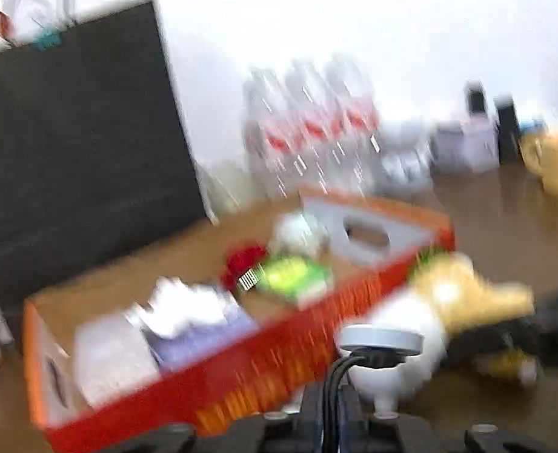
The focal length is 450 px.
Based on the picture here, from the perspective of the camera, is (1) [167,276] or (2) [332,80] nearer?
(1) [167,276]

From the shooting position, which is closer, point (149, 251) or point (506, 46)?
point (149, 251)

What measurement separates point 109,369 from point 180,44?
41.7 centimetres

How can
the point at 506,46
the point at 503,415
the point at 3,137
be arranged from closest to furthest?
the point at 503,415 → the point at 3,137 → the point at 506,46

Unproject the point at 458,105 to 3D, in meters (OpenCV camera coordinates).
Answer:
(0.330, -0.237, 0.784)

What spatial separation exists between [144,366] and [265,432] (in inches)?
10.92

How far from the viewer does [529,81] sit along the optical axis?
0.861m

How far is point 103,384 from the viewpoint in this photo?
323 mm

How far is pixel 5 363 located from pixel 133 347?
0.777 feet

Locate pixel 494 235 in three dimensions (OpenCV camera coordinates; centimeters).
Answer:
(24.4, 0.5, 47.6)

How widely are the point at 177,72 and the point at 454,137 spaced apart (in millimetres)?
458

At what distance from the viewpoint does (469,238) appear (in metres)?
0.482

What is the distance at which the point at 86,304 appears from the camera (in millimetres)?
429

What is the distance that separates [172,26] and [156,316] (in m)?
0.379

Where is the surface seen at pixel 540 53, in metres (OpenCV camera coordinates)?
(0.577, -0.419, 0.857)

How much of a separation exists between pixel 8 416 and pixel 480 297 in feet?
1.380

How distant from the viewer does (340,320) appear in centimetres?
29.9

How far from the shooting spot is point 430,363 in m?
0.262

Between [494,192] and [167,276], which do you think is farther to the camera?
[494,192]

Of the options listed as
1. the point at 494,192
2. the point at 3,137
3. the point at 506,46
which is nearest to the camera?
the point at 3,137

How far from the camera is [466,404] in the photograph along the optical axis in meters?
0.254

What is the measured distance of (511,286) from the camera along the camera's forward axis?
369 millimetres

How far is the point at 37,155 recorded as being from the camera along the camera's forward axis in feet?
1.358
